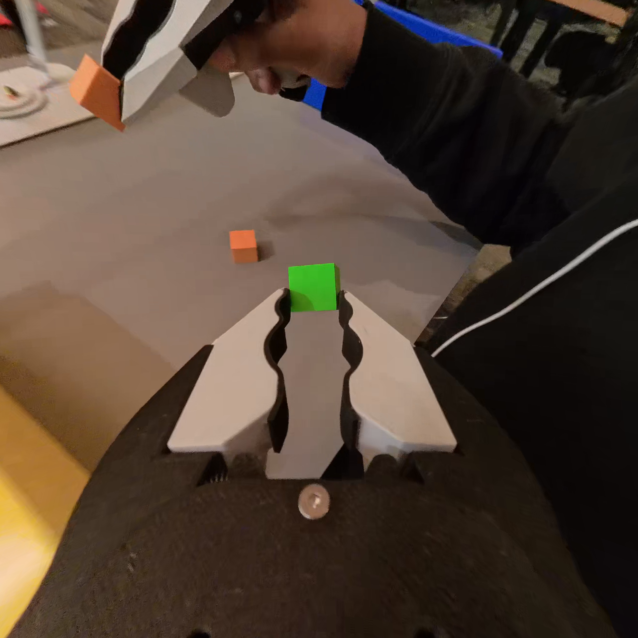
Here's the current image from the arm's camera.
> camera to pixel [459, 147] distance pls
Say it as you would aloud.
Two hundred forty-three millimetres.
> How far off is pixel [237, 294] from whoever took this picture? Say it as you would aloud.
Two hundred eighty-two millimetres.
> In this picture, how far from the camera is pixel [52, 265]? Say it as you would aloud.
Two hundred sixty-nine millimetres.
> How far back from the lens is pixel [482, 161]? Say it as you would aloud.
Two hundred fifty millimetres.
